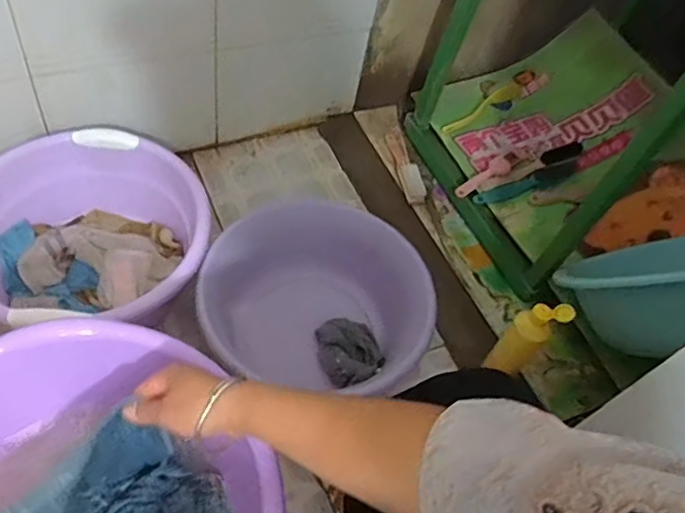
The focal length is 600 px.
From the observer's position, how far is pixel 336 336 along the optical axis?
99.4cm

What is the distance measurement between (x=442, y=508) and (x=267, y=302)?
67.5cm

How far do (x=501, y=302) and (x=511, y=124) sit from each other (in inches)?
16.06

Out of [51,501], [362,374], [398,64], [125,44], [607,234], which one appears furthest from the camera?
[398,64]

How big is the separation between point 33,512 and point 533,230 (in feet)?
3.060

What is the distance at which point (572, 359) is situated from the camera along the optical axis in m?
1.045

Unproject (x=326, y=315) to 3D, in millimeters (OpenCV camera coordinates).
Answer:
(-29, 101, 1030)

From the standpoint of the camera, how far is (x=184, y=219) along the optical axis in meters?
1.030

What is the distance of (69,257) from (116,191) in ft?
0.482

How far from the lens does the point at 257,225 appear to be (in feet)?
3.273

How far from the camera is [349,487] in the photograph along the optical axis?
1.386 feet

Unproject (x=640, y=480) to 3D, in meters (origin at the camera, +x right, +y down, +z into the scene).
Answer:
(0.150, 0.114, 0.316)

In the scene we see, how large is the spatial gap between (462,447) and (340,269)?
680 mm

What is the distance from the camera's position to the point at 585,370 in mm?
1036

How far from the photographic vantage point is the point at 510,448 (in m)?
0.350

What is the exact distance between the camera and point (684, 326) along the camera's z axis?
0.866 metres

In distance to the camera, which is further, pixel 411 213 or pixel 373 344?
pixel 411 213

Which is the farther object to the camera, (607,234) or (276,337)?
(607,234)

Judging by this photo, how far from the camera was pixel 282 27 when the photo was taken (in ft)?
3.836

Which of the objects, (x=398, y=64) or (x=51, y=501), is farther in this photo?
(x=398, y=64)

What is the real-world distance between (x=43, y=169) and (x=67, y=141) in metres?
0.075

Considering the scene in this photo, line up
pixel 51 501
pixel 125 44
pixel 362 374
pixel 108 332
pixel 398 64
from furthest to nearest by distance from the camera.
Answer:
1. pixel 398 64
2. pixel 125 44
3. pixel 362 374
4. pixel 108 332
5. pixel 51 501

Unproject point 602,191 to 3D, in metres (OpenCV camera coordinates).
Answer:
(0.466, -0.117, 1.131)
